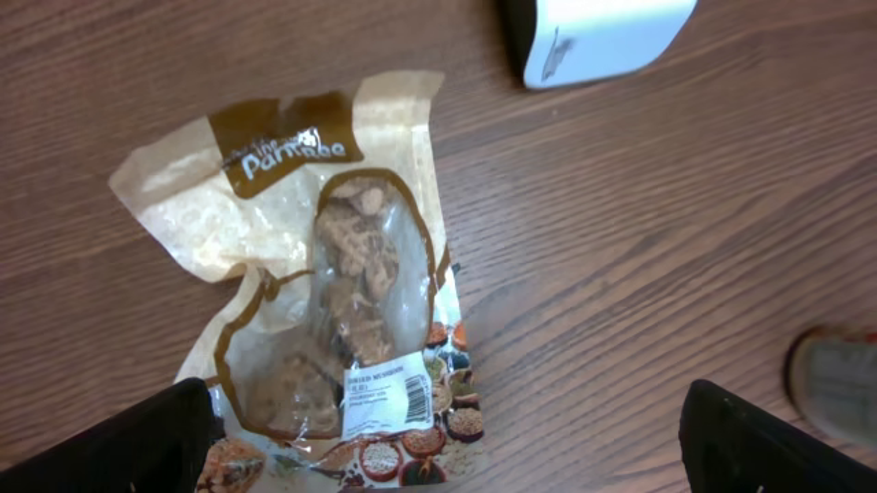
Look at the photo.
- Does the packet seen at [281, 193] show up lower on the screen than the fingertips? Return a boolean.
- False.
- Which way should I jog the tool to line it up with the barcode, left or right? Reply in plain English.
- Easy: left.
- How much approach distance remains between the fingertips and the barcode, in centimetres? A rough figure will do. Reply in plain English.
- Roughly 9 cm.
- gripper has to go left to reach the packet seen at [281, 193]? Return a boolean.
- true
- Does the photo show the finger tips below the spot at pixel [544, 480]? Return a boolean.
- False.
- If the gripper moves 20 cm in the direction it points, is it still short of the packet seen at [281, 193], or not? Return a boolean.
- false
